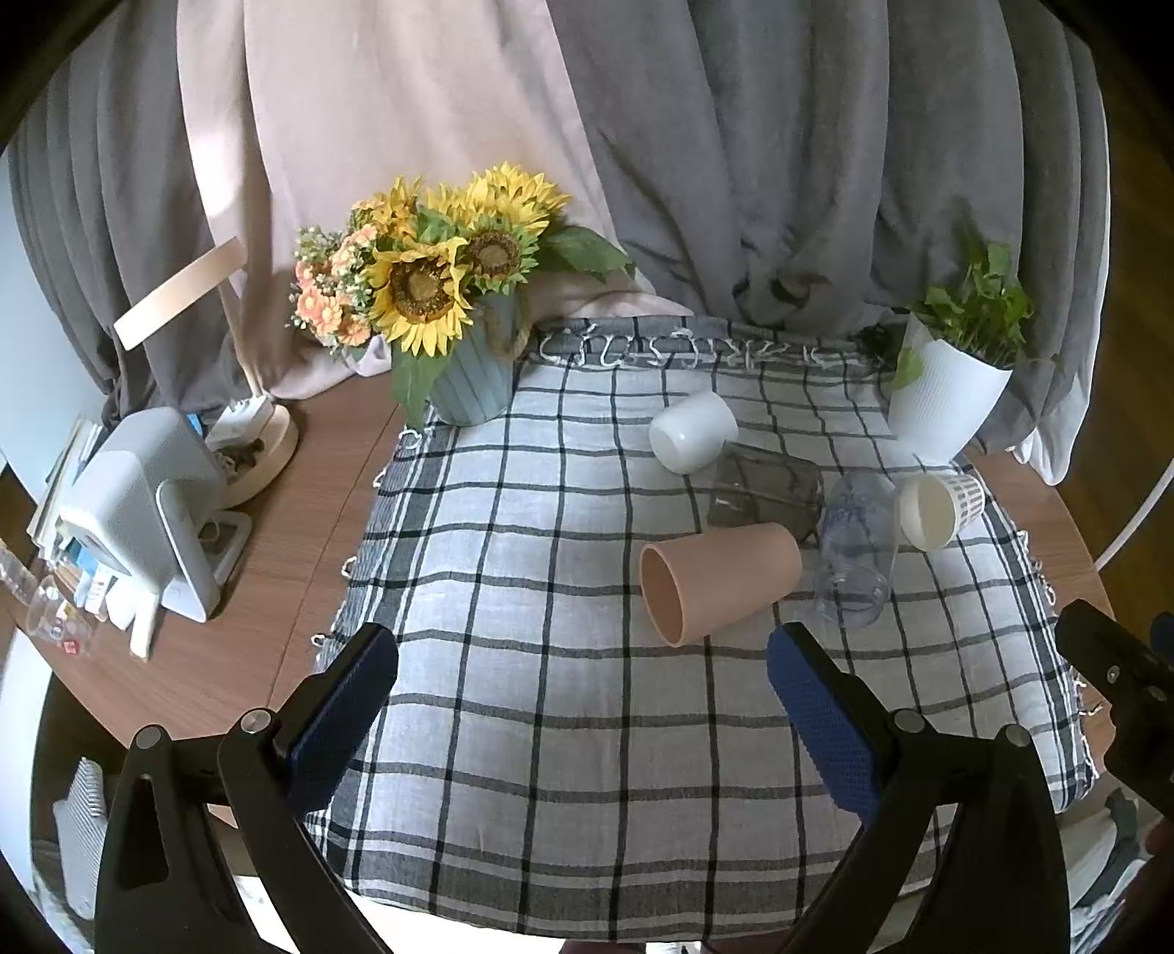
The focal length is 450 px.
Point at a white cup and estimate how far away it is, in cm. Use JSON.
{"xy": [690, 432], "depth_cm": 39.2}
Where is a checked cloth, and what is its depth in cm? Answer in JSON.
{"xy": [556, 773], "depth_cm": 26.0}
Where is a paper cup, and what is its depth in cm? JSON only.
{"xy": [939, 505], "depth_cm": 31.6}
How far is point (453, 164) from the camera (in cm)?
39.7
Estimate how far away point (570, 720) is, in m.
0.285
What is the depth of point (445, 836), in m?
0.228
